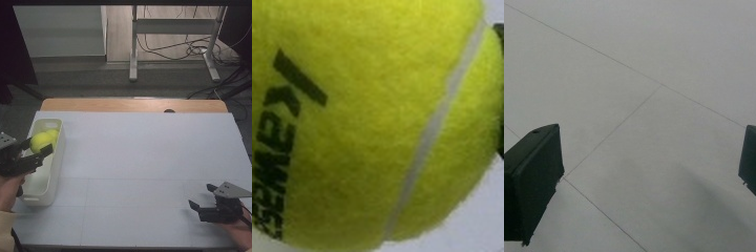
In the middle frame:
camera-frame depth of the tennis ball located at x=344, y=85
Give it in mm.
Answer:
about 76 mm
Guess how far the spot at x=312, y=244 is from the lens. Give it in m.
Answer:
about 0.094 m
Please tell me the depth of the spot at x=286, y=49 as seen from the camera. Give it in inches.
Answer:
about 2.9 in
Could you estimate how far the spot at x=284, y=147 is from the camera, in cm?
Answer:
about 8.0 cm
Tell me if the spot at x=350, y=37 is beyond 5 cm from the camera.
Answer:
yes
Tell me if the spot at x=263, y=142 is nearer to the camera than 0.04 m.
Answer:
no
